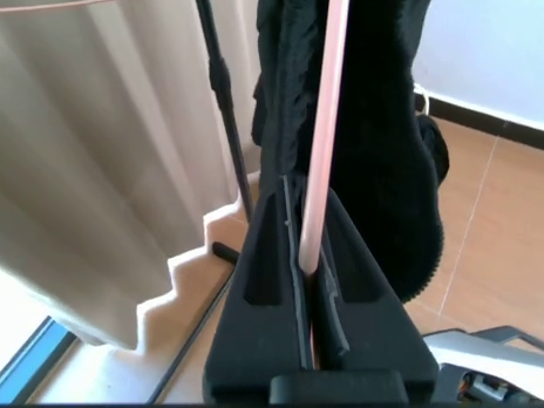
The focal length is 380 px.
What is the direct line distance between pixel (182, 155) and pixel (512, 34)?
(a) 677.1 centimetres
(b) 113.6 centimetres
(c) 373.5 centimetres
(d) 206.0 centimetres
b
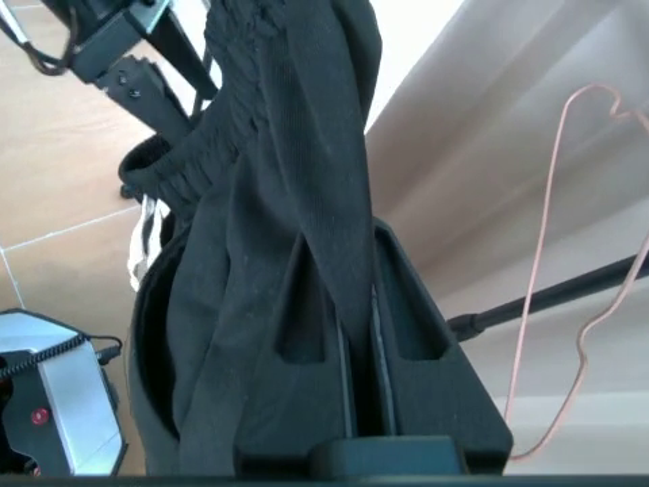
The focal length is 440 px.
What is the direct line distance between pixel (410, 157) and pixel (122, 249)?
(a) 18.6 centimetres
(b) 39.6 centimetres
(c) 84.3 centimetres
c
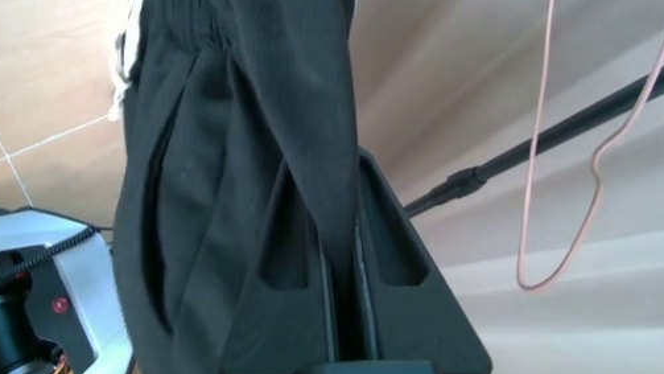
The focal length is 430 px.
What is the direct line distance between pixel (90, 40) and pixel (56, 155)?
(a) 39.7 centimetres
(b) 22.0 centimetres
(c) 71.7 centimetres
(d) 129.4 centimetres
a
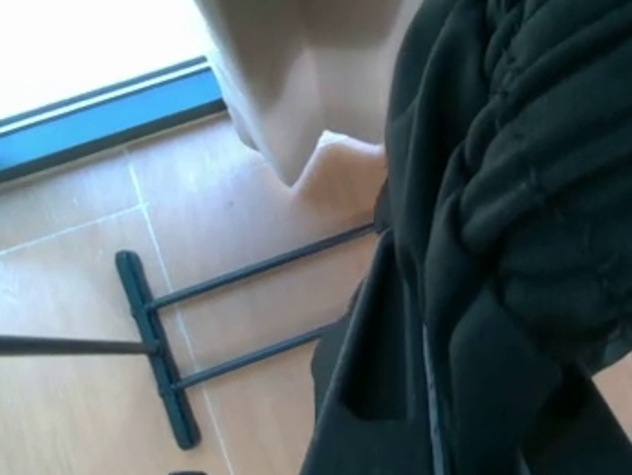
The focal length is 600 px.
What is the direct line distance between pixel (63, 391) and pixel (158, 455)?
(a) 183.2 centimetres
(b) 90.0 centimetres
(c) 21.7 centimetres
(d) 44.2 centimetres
c
